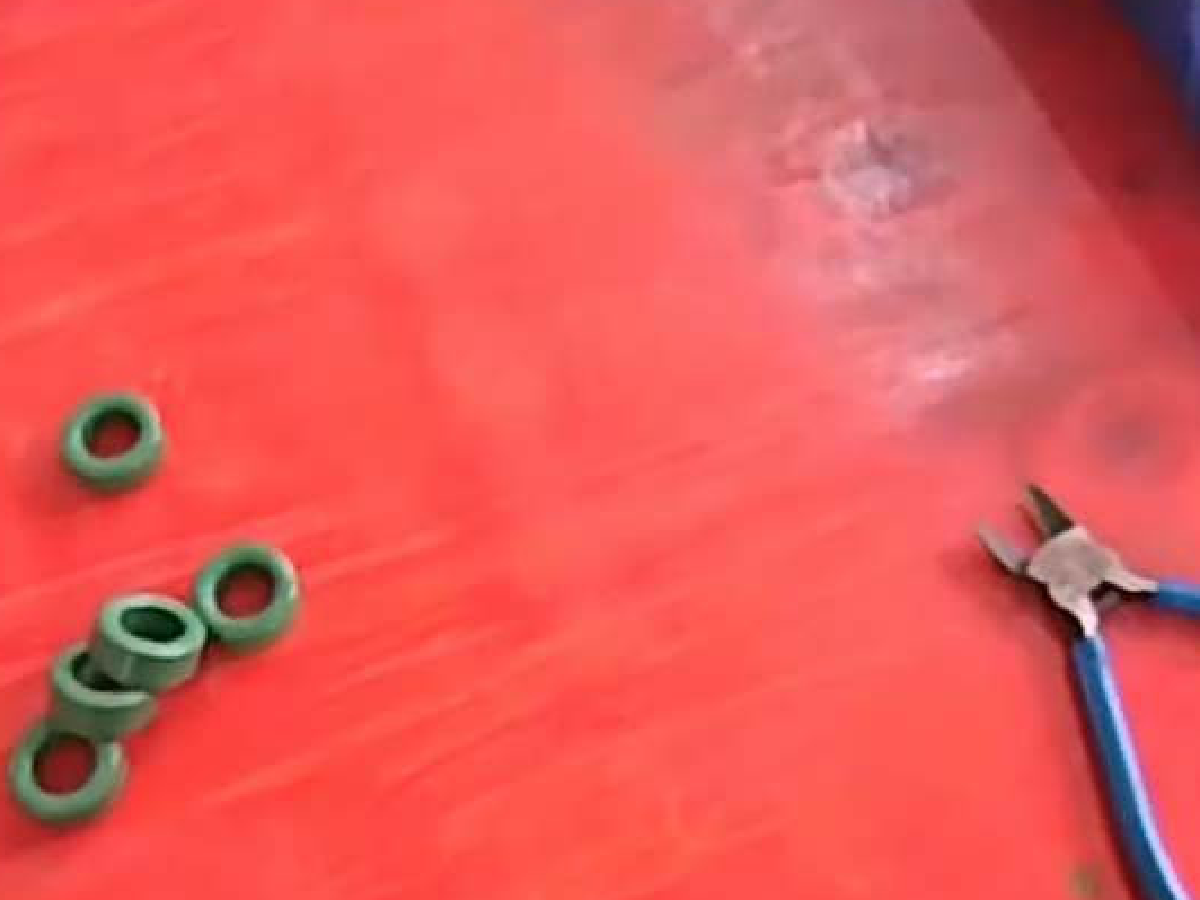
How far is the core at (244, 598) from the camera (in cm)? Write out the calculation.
Opposite edges: (244, 543), (244, 654)
Physical span ≈ 3.3 cm
Apparent span = 654 - 543 = 111 px
Focal length ≈ 1690 px
Distance = focal length × physical span / apparent span = 1690 × 3.3 / 111 = 50.2 cm
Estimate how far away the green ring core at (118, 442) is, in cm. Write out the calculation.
Opposite edges: (58, 442), (165, 442)
Physical span ≈ 3.4 cm
Apparent span = 165 - 58 = 107 px
Distance = focal length × physical span / apparent span = 1690 × 3.4 / 107 = 53.7 cm
